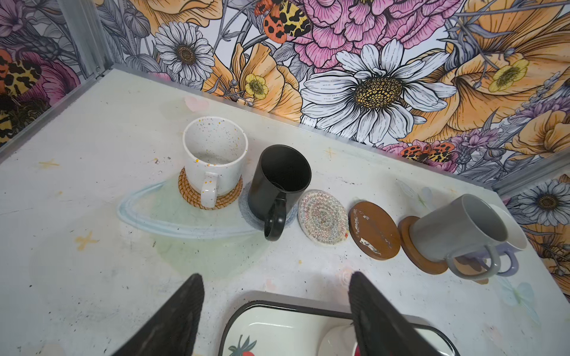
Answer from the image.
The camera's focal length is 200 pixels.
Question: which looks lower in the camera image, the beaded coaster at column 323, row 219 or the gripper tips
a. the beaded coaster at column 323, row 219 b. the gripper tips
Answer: b. the gripper tips

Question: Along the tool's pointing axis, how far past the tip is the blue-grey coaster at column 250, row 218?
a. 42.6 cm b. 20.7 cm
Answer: b. 20.7 cm

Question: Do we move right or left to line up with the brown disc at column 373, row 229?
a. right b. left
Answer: a. right

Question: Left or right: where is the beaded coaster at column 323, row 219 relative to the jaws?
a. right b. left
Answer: a. right

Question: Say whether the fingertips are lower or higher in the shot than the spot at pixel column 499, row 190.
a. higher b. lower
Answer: b. lower

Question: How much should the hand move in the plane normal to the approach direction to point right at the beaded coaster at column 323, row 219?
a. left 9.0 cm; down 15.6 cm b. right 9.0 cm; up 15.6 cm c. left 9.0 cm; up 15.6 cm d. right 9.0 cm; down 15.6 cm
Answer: d. right 9.0 cm; down 15.6 cm

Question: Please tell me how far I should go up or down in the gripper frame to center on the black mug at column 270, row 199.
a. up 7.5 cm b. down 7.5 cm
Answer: b. down 7.5 cm

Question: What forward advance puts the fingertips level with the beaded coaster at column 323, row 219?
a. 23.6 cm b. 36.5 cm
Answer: a. 23.6 cm

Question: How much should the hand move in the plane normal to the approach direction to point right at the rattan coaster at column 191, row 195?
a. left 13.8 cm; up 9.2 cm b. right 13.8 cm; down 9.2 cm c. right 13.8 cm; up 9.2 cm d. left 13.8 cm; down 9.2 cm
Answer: d. left 13.8 cm; down 9.2 cm

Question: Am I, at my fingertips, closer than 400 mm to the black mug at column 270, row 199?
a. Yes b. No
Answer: a. Yes

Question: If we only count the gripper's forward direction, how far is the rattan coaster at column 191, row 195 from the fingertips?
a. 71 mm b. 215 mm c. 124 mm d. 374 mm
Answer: b. 215 mm

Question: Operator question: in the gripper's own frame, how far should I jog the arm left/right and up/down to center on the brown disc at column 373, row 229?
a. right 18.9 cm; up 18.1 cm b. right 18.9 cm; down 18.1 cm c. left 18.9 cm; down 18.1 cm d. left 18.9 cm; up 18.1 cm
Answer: b. right 18.9 cm; down 18.1 cm

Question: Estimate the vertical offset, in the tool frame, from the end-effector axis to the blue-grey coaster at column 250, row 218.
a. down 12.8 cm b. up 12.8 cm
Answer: a. down 12.8 cm

